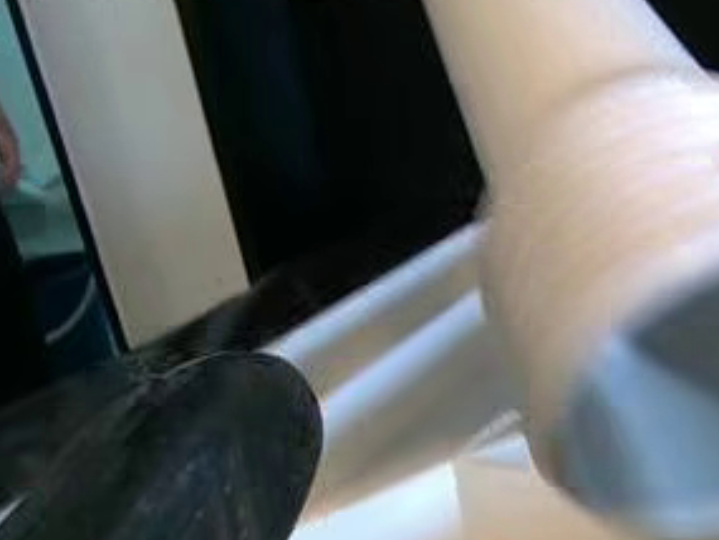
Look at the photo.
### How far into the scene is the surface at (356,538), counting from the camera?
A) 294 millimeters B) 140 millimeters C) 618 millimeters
A

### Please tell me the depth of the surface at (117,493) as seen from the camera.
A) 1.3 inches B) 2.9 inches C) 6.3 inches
B

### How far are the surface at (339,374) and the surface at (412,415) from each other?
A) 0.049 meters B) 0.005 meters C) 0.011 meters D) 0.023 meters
A

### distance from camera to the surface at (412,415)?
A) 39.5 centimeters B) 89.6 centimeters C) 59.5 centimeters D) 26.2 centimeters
A

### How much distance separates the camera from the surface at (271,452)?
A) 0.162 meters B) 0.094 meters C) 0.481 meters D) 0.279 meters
B

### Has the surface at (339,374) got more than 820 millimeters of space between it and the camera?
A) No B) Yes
A

